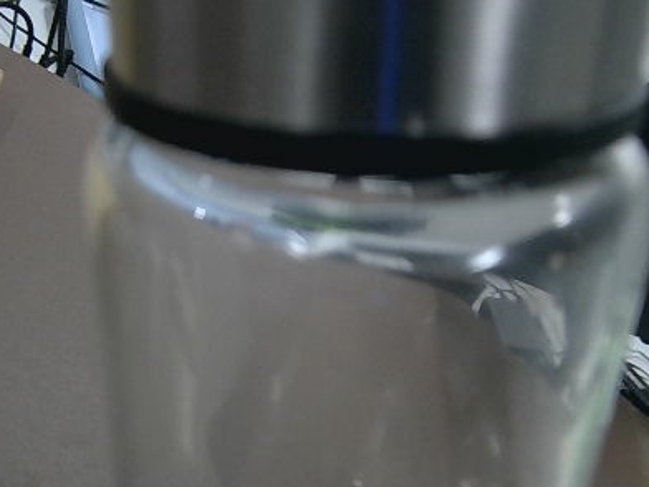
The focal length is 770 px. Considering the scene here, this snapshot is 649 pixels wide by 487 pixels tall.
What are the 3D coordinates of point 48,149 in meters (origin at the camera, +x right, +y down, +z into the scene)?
(-0.178, -0.061, 0.481)

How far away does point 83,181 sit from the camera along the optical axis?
482mm

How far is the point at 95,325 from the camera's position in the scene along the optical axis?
402 mm

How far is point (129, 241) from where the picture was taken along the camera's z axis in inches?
14.60

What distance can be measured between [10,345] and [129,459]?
83 millimetres

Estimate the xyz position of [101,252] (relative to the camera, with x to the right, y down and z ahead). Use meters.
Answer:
(-0.119, 0.005, 0.400)

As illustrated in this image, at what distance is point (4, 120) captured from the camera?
474mm

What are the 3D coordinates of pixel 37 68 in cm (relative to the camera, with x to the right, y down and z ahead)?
(-20.6, -12.6, 53.5)

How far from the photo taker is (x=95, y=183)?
17.95 inches

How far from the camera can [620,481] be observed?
2.090 feet

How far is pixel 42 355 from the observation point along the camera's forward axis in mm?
367

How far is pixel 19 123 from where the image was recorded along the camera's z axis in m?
0.48

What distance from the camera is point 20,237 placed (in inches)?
16.26
